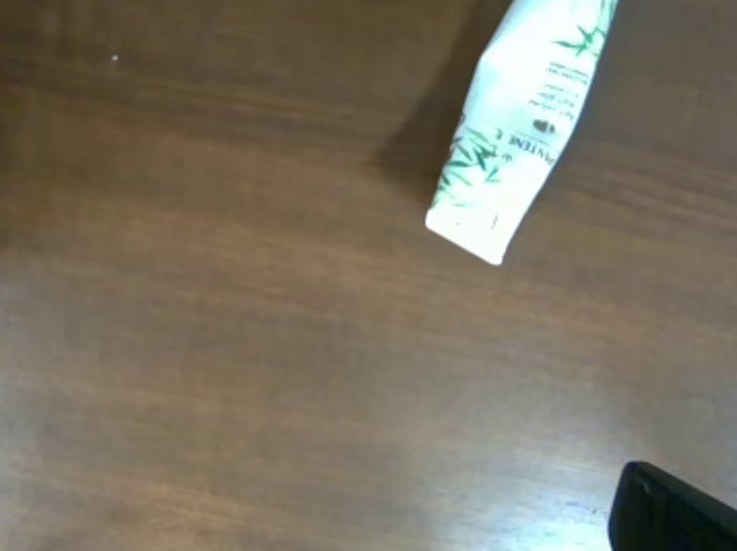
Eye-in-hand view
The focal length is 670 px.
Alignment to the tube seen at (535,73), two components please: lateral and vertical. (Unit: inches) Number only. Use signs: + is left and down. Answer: (-5.7, -0.1)
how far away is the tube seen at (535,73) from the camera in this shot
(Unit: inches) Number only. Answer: 15.3
